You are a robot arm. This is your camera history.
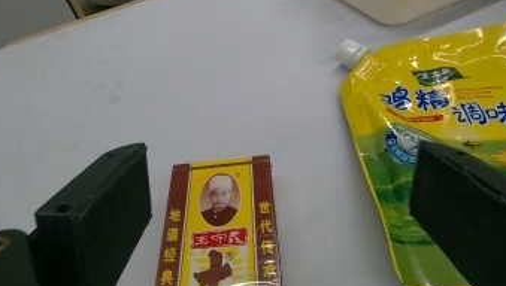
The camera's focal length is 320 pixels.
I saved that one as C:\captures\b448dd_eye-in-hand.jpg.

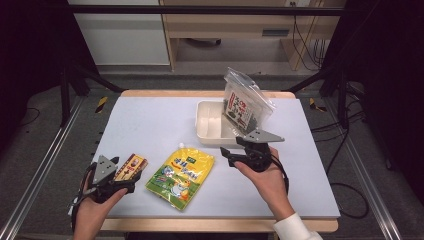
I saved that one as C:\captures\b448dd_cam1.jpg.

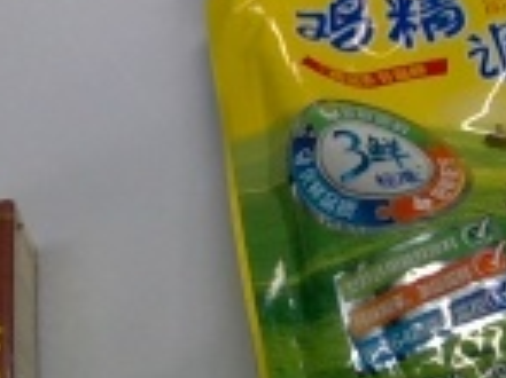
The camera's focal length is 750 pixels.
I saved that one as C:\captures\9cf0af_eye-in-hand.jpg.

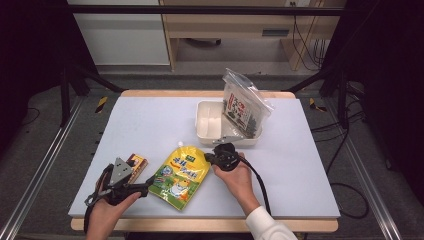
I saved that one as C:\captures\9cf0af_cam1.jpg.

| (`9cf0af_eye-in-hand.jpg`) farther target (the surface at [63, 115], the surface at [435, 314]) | surface at [63, 115] |
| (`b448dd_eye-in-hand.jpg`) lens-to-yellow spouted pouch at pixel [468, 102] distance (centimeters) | 21.5 |
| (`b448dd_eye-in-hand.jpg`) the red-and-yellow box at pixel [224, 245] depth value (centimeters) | 15.6 |
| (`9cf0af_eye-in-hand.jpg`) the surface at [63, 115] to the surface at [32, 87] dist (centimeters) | 1.6 |
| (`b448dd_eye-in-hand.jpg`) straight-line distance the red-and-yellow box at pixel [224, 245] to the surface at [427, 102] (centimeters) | 17.0 |
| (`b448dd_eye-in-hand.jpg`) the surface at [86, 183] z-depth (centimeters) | 7.4 |
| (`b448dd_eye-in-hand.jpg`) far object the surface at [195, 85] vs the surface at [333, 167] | surface at [195, 85] |
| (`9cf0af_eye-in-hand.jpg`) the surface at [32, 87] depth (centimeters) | 22.3 |
